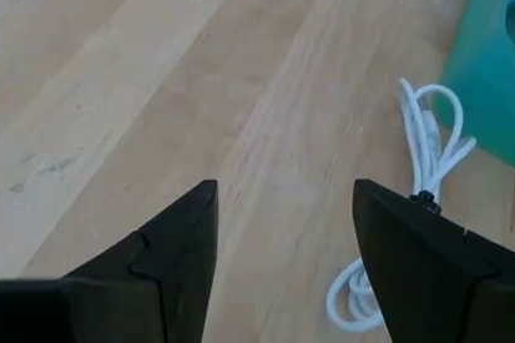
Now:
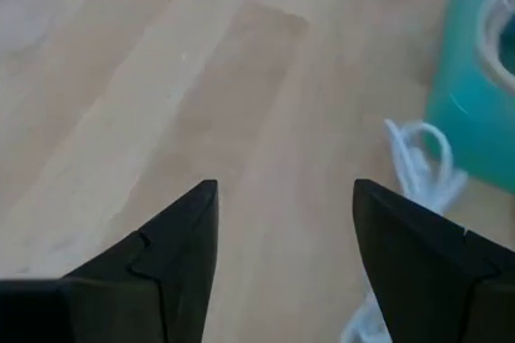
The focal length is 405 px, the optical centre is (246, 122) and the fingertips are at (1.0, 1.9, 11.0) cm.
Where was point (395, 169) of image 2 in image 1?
[405, 131]
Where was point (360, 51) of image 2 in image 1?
[380, 10]
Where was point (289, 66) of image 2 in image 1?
[305, 17]
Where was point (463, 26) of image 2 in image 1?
out of view
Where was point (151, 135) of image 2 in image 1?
[157, 71]
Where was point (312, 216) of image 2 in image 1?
[315, 168]
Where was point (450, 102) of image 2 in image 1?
[469, 68]
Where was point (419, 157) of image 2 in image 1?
[430, 120]
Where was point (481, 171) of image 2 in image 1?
[490, 141]
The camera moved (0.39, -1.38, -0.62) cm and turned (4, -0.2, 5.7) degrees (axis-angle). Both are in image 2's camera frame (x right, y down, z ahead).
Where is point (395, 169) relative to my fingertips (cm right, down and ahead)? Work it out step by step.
Match in image 1: (405, 131)
Lens distortion: small
Corrected for the turn = (405, 131) rotated by (-4, 0.2, -5.7) degrees = (409, 143)
Shift in y = 143 − 169 = -26 px
Pixels from centre = 143 − 122 = 21 px
Depth = (focal length × move down − pixels from centre × move ahead) ÷ shift = (405 × (-1.38) − 21 × (-0.62)) ÷ (-26) = (-558.9 − (-13.02)) ÷ (-26) = -545.88 ÷ (-26) = 21.0 cm
Right of the camera = (x − centre x) × depth ÷ focal length = (395 − 246) × 21.0 ÷ 405 = 7.7 cm
Down from the camera = (y − centre y) × depth ÷ focal length = (169 − 122) × 21.0 ÷ 405 = 2.4 cm
From the fingertips = (right, down, depth) − fingertips = (7.7, 2.4, 21.0) − (1.0, 1.9, 11.0) = (6.7, 0.5, 10.0) cm
Between the fingers? no
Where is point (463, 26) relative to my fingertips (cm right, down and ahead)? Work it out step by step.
Match in image 1: out of view, so can't triangulate
Depth ≈ 22.4 cm
Right of the camera = (x − centre x) × depth ÷ focal length = (463 − 246) × 22.4 ÷ 405 = 12.0 cm
Down from the camera = (y − centre y) × depth ÷ focal length = (26 − 122) × 22.4 ÷ 405 = -5.3 cm
From the fingertips = (right, down, depth) − fingertips = (12.0, -5.3, 22.4) − (1.0, 1.9, 11.0) = (11.0, -7.2, 11.4) cm
Between the fingers? no
